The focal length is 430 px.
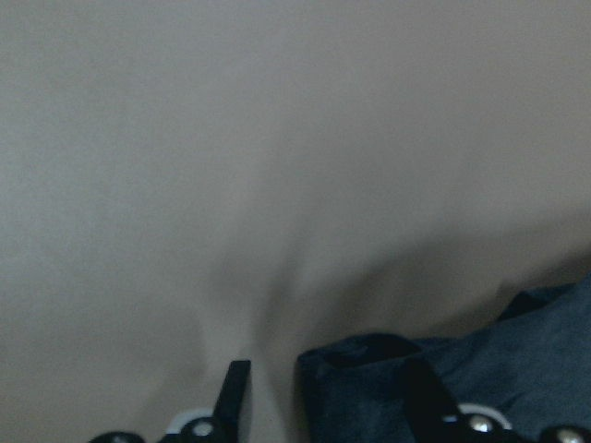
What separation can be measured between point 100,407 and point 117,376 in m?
0.012

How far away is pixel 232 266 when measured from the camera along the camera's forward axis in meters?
0.165

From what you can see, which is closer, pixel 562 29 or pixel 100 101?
pixel 100 101

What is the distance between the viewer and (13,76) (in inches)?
5.74

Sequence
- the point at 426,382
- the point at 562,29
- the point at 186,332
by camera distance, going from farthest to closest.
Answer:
1. the point at 562,29
2. the point at 186,332
3. the point at 426,382

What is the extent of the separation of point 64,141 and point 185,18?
65 millimetres

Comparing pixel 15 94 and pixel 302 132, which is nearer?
pixel 15 94

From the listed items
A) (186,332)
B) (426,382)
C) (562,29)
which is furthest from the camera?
(562,29)

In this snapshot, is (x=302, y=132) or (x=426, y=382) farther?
(x=302, y=132)

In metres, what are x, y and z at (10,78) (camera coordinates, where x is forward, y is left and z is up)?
(0.146, 0.097, 0.049)

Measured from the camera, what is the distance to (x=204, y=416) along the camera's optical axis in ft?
0.374

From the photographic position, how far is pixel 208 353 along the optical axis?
16.1 centimetres

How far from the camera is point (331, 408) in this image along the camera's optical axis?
157mm

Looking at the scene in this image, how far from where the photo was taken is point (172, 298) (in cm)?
15.8

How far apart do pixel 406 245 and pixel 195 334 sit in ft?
0.310

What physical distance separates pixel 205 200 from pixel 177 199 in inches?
0.40

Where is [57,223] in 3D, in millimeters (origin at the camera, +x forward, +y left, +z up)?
(145, 81, 0)

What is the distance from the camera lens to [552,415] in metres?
0.174

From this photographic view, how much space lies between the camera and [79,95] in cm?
15.1

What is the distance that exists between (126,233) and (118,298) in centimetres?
2.3

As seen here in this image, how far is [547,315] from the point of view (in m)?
0.176

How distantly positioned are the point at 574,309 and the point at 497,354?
40 mm

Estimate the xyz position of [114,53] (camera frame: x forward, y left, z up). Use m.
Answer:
(0.156, 0.066, 0.062)
